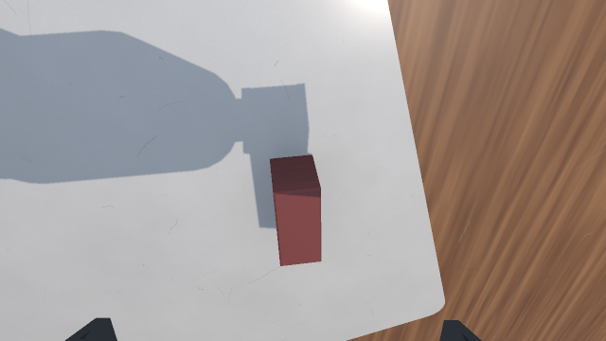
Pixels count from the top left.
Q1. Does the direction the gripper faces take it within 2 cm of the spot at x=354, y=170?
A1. No.

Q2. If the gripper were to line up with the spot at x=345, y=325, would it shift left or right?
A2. right

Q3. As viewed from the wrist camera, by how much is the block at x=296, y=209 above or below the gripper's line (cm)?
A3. 0.4 up

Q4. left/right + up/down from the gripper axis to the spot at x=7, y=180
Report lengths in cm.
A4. 12.8 to the left and 1.3 up

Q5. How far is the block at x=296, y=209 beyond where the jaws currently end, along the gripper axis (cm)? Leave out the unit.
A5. 6.5

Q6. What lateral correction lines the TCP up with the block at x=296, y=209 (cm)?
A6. 0.4 to the right

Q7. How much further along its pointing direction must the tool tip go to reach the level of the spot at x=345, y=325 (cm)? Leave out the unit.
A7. 11.5

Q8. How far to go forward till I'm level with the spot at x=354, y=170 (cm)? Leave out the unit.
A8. 9.6

